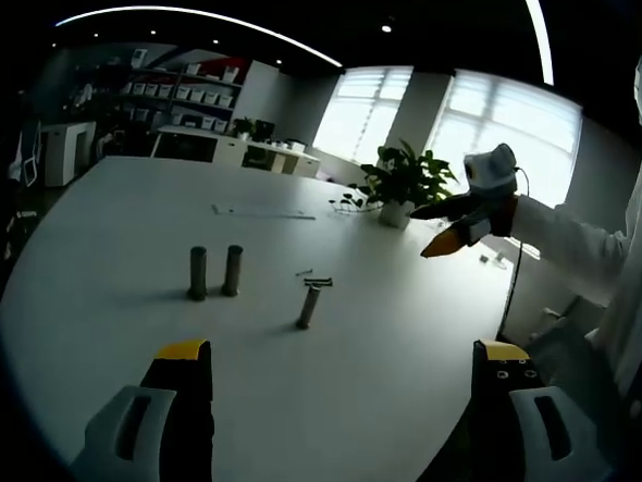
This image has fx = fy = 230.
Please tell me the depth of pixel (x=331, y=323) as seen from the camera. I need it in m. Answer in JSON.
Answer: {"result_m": 0.296}
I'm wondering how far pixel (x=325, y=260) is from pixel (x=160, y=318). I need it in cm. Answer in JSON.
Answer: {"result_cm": 32.6}
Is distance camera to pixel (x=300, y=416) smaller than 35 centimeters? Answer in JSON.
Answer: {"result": true}
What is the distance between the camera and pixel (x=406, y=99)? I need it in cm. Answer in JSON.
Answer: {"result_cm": 261.6}
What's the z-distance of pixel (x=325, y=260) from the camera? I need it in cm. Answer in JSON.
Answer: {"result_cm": 46.1}
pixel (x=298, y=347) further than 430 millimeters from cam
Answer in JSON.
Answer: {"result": false}
